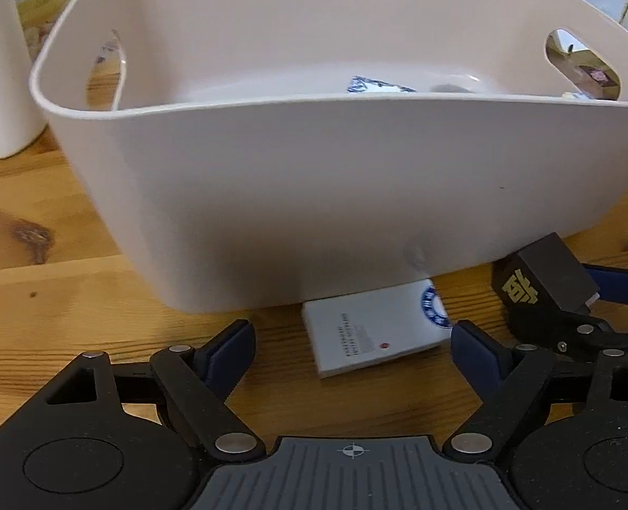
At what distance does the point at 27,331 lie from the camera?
0.162 m

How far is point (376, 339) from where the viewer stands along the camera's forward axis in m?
0.160

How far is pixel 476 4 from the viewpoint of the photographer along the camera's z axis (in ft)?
0.818

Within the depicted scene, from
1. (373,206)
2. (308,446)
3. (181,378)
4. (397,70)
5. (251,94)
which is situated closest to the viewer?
(308,446)

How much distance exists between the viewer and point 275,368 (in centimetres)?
16.5

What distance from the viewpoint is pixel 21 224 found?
197 mm

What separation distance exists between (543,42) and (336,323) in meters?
0.257

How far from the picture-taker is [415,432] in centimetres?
15.1

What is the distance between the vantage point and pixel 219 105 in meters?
0.073

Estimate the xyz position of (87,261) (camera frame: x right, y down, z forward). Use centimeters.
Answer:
(-12.0, 0.5, 18.8)

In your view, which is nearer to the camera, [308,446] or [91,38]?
[308,446]

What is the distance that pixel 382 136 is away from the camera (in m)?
0.089

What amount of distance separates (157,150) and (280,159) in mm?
28

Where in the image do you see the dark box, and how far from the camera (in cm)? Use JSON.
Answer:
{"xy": [543, 283], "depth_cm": 15.5}

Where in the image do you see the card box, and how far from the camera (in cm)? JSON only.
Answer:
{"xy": [377, 325], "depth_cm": 16.3}

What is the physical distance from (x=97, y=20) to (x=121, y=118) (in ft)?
0.382

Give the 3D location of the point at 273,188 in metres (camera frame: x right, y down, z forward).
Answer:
(-0.010, -0.017, 0.099)

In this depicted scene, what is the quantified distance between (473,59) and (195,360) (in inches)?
12.29

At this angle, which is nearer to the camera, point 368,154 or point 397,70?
point 368,154
